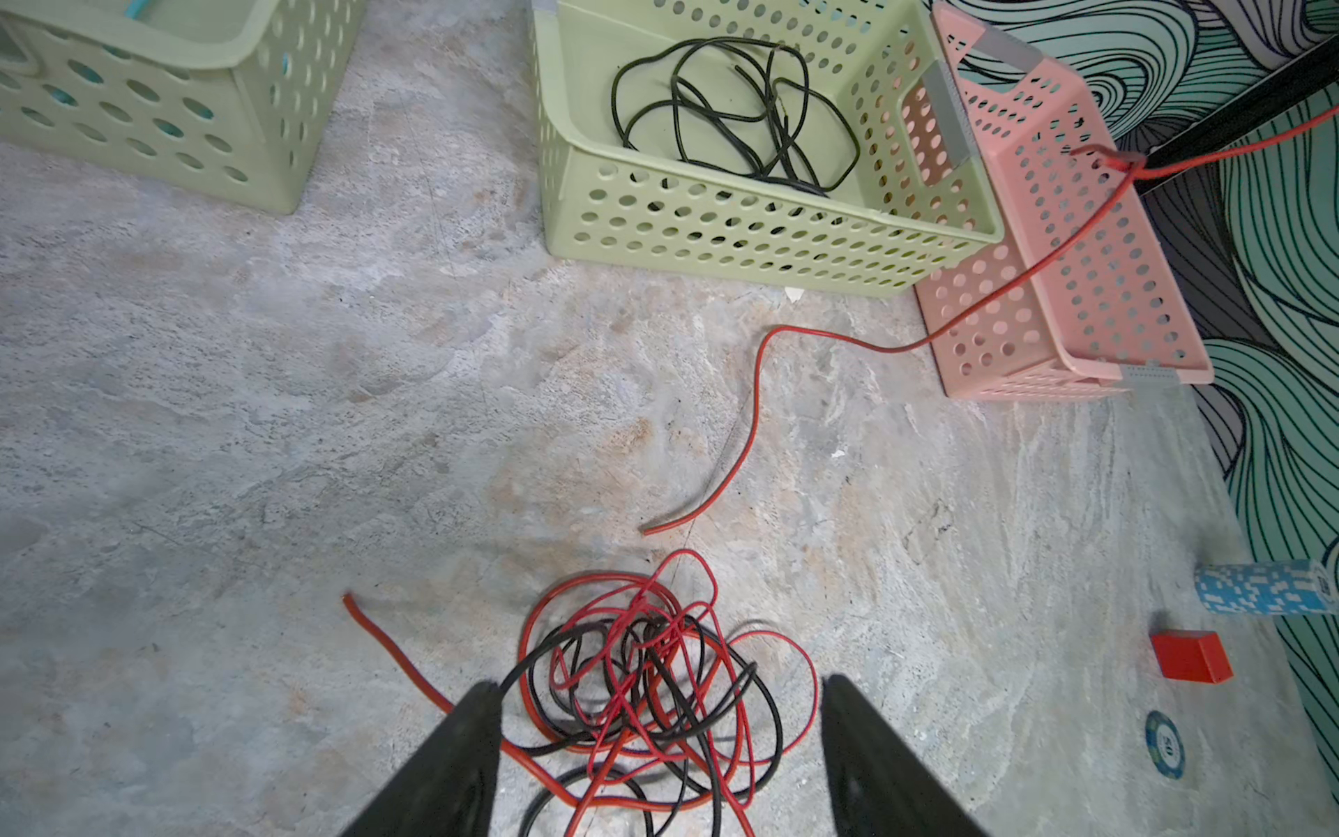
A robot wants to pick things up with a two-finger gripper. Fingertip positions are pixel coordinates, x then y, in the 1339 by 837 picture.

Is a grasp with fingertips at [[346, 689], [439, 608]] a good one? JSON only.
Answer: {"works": true}

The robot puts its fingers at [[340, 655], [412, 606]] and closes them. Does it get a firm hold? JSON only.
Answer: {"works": true}

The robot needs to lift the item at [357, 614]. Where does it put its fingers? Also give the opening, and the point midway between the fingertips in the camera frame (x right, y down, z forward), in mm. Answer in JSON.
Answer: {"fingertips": [[346, 660], [407, 598]], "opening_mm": 27, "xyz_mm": [-111, 74, 184]}

